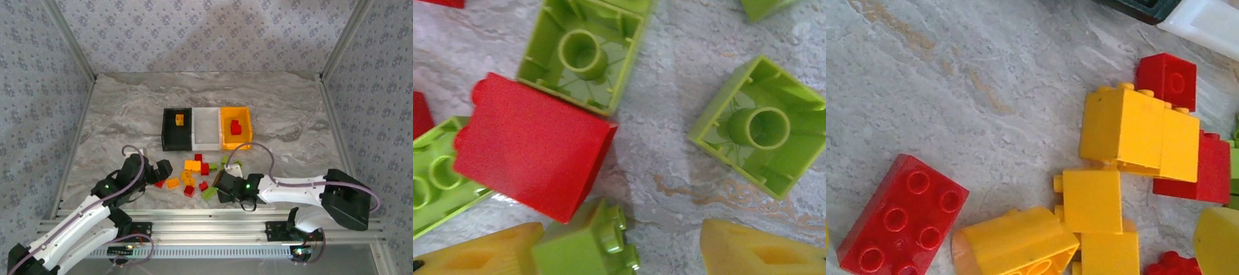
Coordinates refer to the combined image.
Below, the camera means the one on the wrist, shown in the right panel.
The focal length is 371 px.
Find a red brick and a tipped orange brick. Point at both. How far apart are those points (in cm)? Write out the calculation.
Red brick: pixel (904, 223), depth: about 14.2 cm
Tipped orange brick: pixel (1014, 256), depth: about 15.1 cm
Gap in the image plane: about 4.6 cm
Depth gap = 15.1 - 14.2 = 0.9 cm
Distance = sqrt(gap in the image plane^2 + depth gap^2) = sqrt(4.6^2 + 0.9^2) = 4.7 cm
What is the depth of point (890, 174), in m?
0.156
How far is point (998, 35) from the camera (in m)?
0.199
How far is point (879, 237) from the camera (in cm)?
14.1
